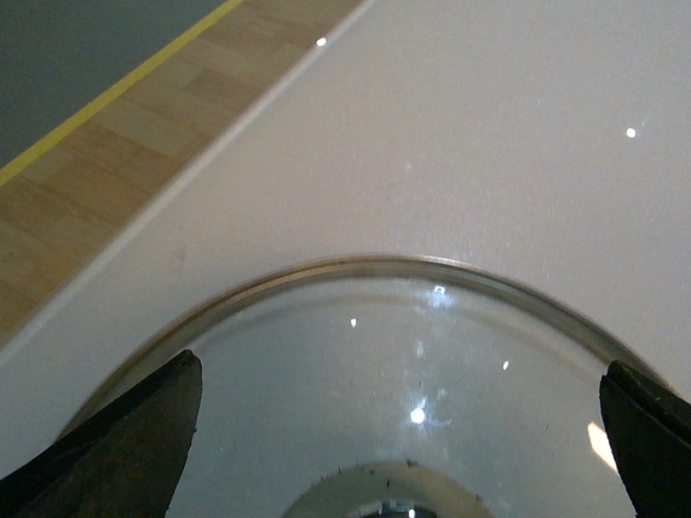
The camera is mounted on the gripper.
Operator: Report the depth value at the spot at pixel (655, 505). (in cm) Format: JSON
Robot: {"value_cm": 8}
Operator: Camera-to-spot at pixel (114, 90) range (cm)? Format: JSON
Robot: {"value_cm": 151}
Operator: How much distance separates the camera from the spot at pixel (317, 269) (cm)? Format: JSON
Robot: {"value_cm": 21}
Operator: how much behind the spot at pixel (263, 245) is the spot at pixel (660, 53)
(in cm) Format: JSON
Robot: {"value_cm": 8}
Operator: Say the depth of the spot at pixel (364, 140). (in cm) Format: JSON
Robot: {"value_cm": 26}
Operator: In this picture, how far from the camera is the spot at pixel (531, 252) (cm)? Format: JSON
Robot: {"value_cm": 22}
Operator: Distance between the spot at pixel (655, 505) and the spot at pixel (364, 140) please
(in cm) Format: JSON
Robot: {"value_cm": 22}
